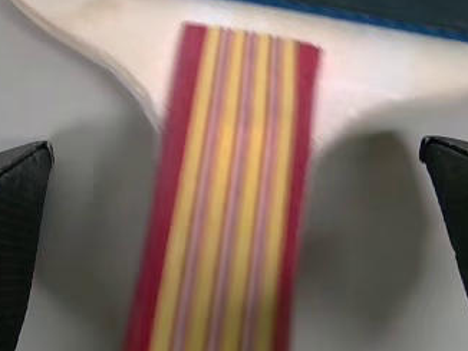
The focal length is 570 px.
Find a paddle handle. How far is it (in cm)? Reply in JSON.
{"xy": [220, 263], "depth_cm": 8.9}
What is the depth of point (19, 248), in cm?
8.3
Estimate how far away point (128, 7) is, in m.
0.109
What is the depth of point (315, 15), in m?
0.111
